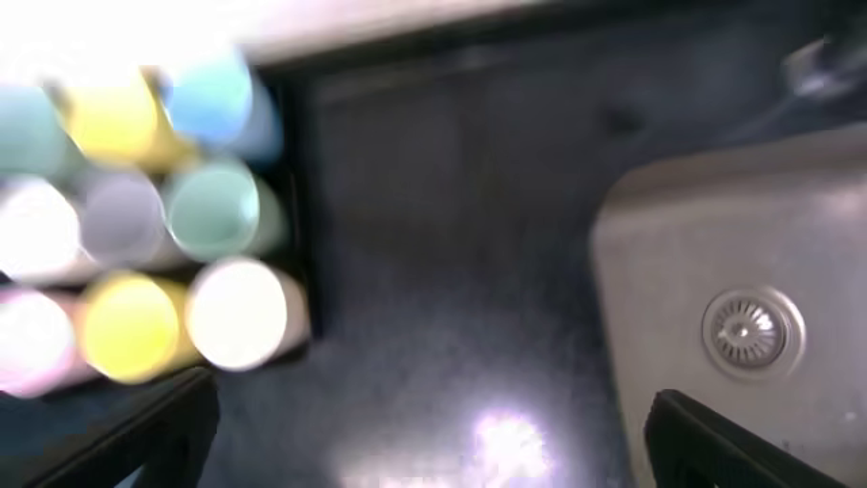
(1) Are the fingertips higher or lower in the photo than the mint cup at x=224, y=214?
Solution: lower
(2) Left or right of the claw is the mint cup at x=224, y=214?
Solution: left
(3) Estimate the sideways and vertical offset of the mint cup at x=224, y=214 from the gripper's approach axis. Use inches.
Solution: left 6.4 in; down 2.4 in
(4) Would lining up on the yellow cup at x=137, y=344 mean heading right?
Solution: no
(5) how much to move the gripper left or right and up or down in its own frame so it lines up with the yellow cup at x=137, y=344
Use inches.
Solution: left 8.8 in; down 5.7 in
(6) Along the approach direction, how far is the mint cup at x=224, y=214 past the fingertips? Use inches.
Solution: 9.3 in
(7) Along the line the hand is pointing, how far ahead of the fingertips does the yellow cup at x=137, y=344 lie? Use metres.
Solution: 0.183 m
